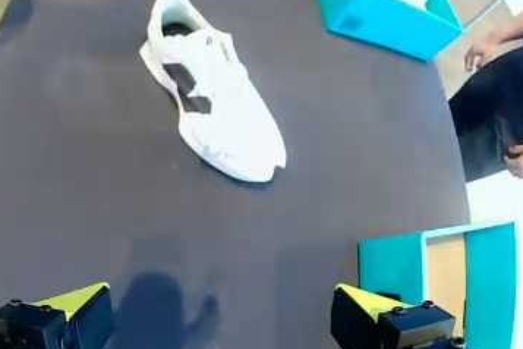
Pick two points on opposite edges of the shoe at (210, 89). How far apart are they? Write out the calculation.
Physical span: about 10.8 cm
Opposite edges: (177, 107), (245, 71)
Span in the image = sqrt((245 - 177)^2 + (107 - 71)^2) = 77 px
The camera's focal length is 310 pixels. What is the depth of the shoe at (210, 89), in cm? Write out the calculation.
Distance from the camera = focal length * physical span / span in the image = 310 * 10.8 / 77 = 43.5 cm
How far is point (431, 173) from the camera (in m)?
0.515
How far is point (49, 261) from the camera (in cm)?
35.5
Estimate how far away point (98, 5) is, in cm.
46.3
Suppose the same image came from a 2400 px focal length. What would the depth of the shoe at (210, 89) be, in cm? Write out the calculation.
Distance from the camera = focal length * physical span / span in the image = 2400 * 10.8 / 77 = 336.6 cm
